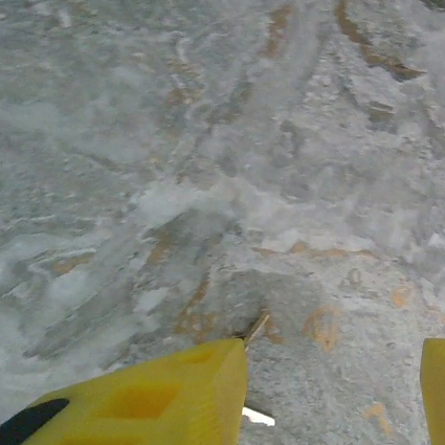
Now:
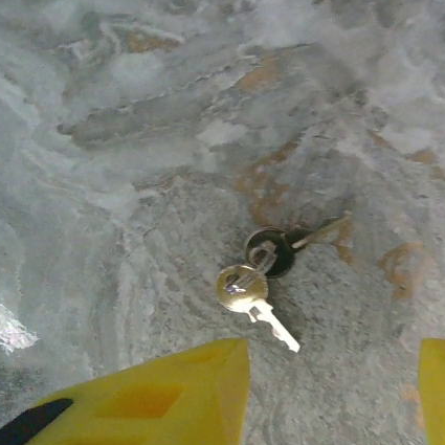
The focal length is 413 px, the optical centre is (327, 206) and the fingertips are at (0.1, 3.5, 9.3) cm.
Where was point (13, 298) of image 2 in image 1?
out of view
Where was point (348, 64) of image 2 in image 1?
[218, 212]
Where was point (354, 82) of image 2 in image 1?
[228, 221]
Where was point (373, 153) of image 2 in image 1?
[263, 261]
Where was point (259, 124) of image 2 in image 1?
[175, 280]
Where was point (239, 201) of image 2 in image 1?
[184, 339]
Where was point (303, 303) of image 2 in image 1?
[262, 387]
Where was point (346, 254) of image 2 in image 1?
[276, 338]
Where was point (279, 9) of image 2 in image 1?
[155, 199]
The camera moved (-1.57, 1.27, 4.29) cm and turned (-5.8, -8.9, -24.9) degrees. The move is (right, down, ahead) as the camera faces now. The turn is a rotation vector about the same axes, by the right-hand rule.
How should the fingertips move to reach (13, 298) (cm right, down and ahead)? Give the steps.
Same point in image 1: out of view, so can't triangulate
Depth: about 10.5 cm
Right of the camera = (x - centre x) * depth / focal length = (13 - 327) * 10.5 / 413 = -8.0 cm
Down from the camera = (y - centre y) * depth / focal length = (298 - 206) * 10.5 / 413 = 2.3 cm
Offset = (right, down, depth) - fingertips = (-8.0, 2.3, 10.5) - (0.1, 3.5, 9.3) = (-8.1, -1.2, 1.2) cm
If I closed now, would that point be between the fingertips? no
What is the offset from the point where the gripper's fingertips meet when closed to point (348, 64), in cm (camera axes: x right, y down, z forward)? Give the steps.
Same point in image 1: (218, 212)
Lens distortion: small
With the camera's turn undone = (218, 212) rotated by (5.8, 8.9, 24.9) degrees = (298, 140)
Disparity in y = 140 - 64 = 76 px
Pixels from centre = 140 - 206 = -66 px
Depth = (focal length * move down - pixels from centre * move ahead) / disparity = (413 * 1.27 - (-66) * 4.29) / 76 = (524.51 - (-283.14)) / 76 = 807.65 / 76 = 10.6 cm
Right of the camera = (x - centre x) * depth / focal length = (348 - 327) * 10.6 / 413 = 0.5 cm
Down from the camera = (y - centre y) * depth / focal length = (64 - 206) * 10.6 / 413 = -3.6 cm
Offset = (right, down, depth) - fingertips = (0.5, -3.6, 10.6) - (0.1, 3.5, 9.3) = (0.4, -7.1, 1.3) cm
If I closed now, would that point be between the fingertips? no
